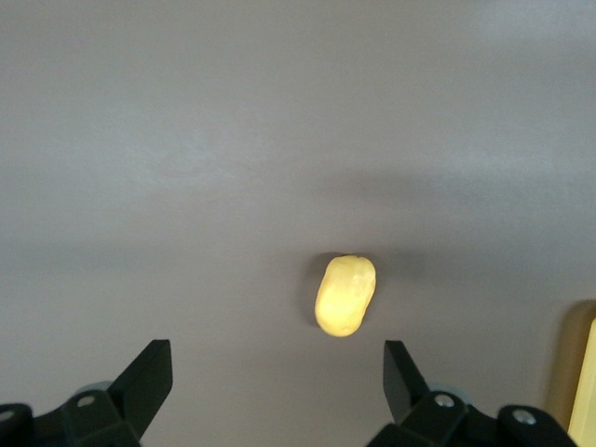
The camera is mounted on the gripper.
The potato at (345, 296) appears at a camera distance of 37.2 cm.
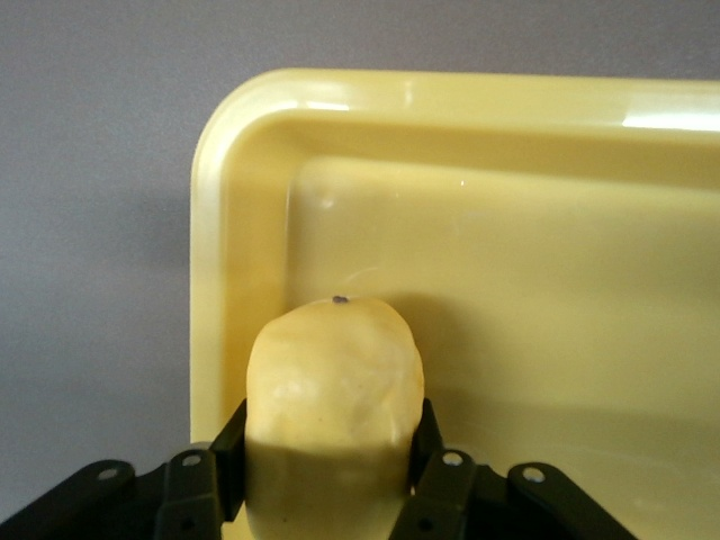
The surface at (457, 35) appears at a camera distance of 14.6 cm.
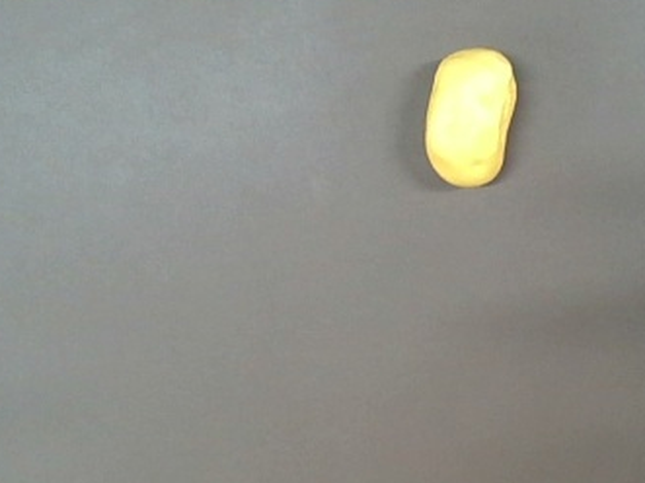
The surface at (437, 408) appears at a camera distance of 58.1 cm.
